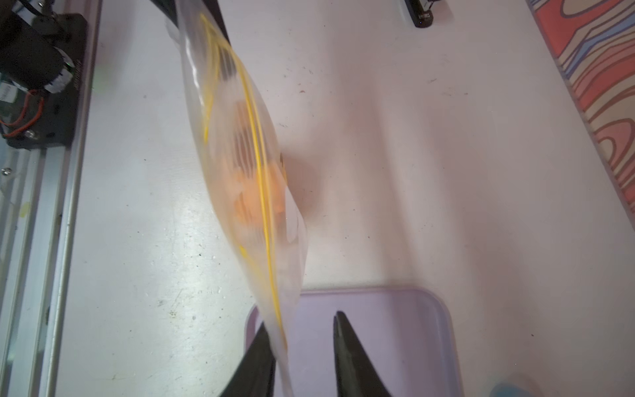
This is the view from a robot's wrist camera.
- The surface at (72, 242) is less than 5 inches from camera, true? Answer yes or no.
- No
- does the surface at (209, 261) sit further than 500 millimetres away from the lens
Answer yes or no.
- No
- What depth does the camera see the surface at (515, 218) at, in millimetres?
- About 290 millimetres
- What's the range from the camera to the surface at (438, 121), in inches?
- About 12.6 inches
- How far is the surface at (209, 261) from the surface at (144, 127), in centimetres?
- About 19.4 centimetres
